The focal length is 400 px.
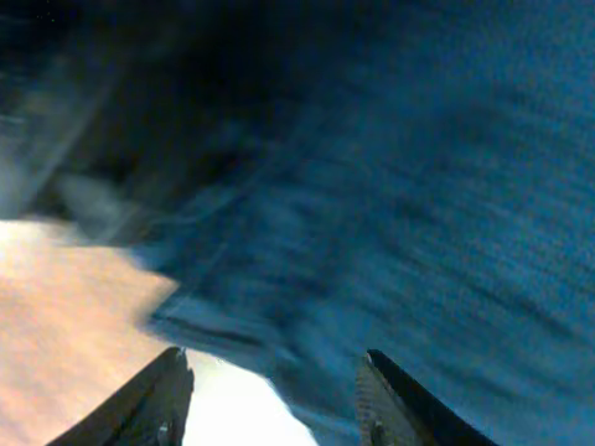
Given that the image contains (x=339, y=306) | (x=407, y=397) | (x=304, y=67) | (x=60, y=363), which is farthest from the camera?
(x=60, y=363)

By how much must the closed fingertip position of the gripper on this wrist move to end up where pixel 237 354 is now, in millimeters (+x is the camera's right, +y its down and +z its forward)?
(-26, 35, 116)

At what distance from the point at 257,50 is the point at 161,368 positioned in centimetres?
13.8

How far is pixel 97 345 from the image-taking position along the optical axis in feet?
0.73

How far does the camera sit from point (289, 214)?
0.638 feet

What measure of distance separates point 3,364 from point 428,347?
0.814 ft

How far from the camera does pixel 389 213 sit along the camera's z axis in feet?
0.63

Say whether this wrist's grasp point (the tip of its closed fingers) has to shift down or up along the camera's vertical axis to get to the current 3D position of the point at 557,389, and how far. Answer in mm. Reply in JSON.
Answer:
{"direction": "down", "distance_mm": 41}

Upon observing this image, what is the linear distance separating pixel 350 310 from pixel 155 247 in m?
0.10

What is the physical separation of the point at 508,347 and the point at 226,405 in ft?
0.48

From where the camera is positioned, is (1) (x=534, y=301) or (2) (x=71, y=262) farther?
(2) (x=71, y=262)

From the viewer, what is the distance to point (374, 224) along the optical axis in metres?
0.19

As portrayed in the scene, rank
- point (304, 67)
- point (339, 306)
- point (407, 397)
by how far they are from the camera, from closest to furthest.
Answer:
point (407, 397) < point (304, 67) < point (339, 306)

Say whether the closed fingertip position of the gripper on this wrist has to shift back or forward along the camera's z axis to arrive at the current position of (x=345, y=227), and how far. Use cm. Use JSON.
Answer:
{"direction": "forward", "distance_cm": 9.9}

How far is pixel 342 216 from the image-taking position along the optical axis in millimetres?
193

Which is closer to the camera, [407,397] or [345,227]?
[407,397]

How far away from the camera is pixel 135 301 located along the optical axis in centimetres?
21.5

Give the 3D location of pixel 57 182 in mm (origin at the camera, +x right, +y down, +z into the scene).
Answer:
(-56, -9, 90)

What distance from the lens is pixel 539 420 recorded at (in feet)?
0.63

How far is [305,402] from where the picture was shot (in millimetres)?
214

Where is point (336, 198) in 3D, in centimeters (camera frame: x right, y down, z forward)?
(1.8, -1.1, 19.2)

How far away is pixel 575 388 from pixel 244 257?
0.533 feet

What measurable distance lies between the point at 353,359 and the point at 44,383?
0.19 meters

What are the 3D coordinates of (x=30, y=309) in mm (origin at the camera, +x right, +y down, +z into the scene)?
(-156, 50, 224)

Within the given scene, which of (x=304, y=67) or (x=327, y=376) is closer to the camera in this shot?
(x=304, y=67)

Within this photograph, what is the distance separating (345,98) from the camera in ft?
0.59

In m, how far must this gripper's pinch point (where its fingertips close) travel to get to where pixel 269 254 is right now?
0.11
